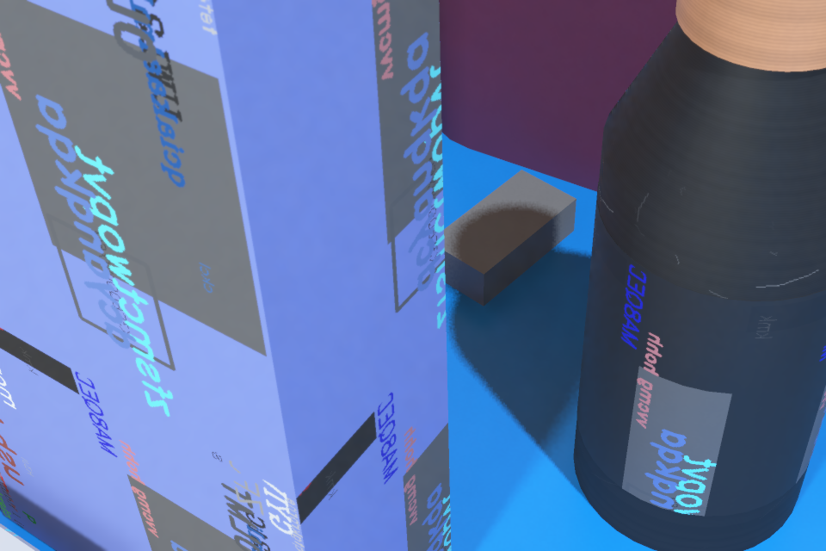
| the point at (446, 257) depth (centimeters) | 31 |
| the block @ (505, 235) depth (centimeters) | 31 |
| the point at (53, 12) depth (centimeters) | 14 |
| the point at (608, 24) depth (centimeters) | 30 |
| the point at (465, 472) depth (centimeters) | 27 |
| the point at (311, 472) depth (centimeters) | 18 |
| camera-to-point at (645, 331) distance (centimeters) | 22 |
